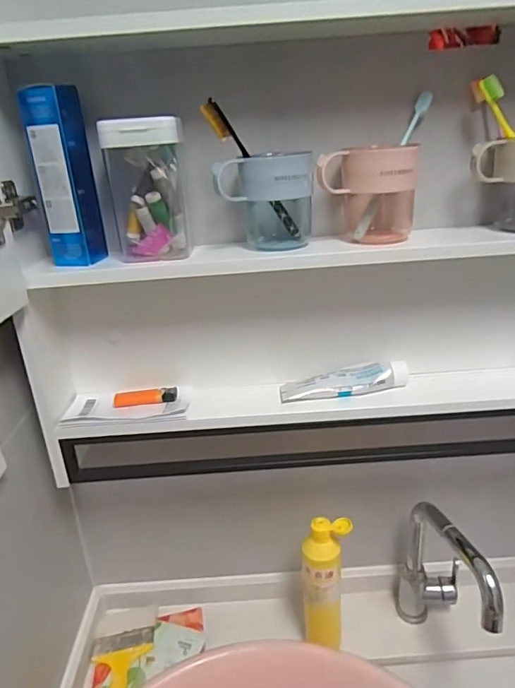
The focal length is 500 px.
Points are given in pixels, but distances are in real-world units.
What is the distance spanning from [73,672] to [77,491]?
9.91 inches

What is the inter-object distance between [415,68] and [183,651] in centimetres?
85.2

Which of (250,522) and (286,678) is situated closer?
(286,678)

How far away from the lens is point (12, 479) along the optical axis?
0.603 meters

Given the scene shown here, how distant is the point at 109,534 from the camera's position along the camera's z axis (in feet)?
2.658

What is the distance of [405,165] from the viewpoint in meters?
0.533

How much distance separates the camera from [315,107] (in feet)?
2.076

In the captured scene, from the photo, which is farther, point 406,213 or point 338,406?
point 338,406

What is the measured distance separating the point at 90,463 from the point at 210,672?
31.5 cm

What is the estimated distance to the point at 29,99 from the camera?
514mm

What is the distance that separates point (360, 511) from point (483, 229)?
20.16 inches

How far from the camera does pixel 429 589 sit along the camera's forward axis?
77.4 cm

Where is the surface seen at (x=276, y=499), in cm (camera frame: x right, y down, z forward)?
(3.3, 27.2, 88.7)

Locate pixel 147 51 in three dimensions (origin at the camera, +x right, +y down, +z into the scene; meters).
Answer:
(-0.128, -0.340, 0.586)

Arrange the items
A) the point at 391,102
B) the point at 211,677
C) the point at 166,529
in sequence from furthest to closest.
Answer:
the point at 166,529, the point at 391,102, the point at 211,677

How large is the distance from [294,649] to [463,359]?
1.528 feet

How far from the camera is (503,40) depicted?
57.0 centimetres

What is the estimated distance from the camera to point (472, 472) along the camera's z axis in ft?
3.038

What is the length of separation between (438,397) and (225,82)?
483mm

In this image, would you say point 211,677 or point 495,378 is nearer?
point 211,677

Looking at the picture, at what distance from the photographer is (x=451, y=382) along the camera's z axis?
2.180 ft

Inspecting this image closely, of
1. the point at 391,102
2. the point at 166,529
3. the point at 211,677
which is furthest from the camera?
the point at 166,529

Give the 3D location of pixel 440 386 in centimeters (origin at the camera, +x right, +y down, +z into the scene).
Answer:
(24.2, 5.6, 66.5)
